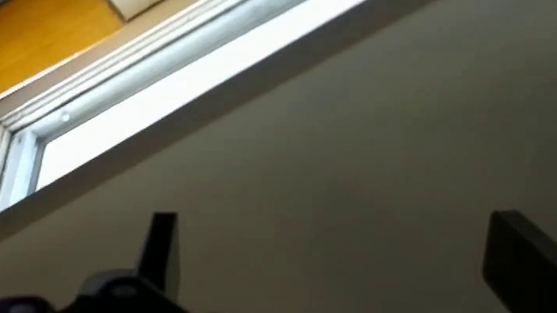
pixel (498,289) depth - 0.159 m
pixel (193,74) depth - 0.798 m
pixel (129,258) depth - 0.306 m
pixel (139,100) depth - 0.823 m
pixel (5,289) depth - 0.343 m
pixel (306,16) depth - 0.751 m
